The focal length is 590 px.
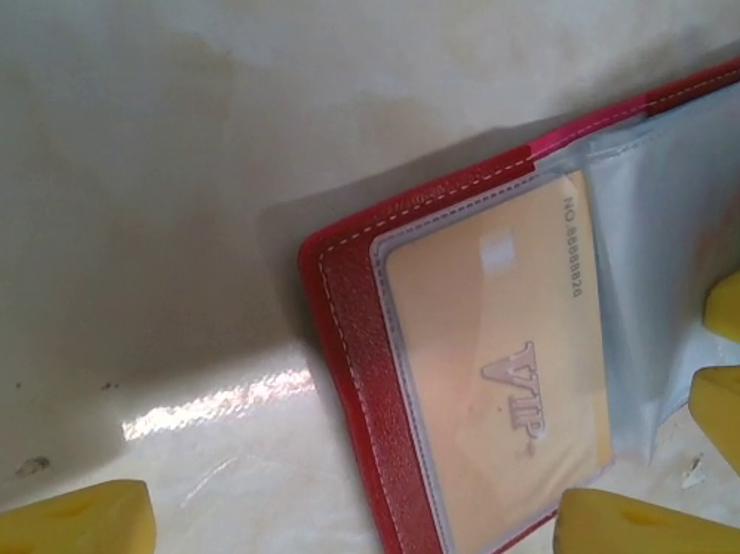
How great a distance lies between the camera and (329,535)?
0.132 m

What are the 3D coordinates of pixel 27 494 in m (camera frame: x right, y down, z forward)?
(-0.059, 0.037, 0.096)

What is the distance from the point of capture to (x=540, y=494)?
0.154 meters

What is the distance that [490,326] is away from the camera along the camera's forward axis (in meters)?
0.130

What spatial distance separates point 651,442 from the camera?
189 millimetres

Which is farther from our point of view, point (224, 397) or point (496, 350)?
point (496, 350)

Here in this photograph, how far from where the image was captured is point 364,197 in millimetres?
117

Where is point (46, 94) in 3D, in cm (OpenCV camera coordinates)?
(-4.8, -2.7, 8.5)

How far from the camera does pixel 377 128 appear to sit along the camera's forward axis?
0.377 ft

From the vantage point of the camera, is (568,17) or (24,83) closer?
(24,83)

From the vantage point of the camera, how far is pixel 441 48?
118mm

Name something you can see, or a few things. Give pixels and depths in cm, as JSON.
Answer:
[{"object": "card holder", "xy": [361, 328], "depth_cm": 11.4}, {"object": "orange-yellow credit card", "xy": [510, 371], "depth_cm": 13.7}]

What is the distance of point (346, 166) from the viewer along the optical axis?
113 millimetres

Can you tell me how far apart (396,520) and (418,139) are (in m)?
0.085

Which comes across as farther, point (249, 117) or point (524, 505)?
point (524, 505)

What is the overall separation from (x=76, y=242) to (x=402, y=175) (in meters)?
0.063

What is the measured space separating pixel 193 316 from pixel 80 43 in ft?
0.154

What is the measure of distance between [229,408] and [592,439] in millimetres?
102
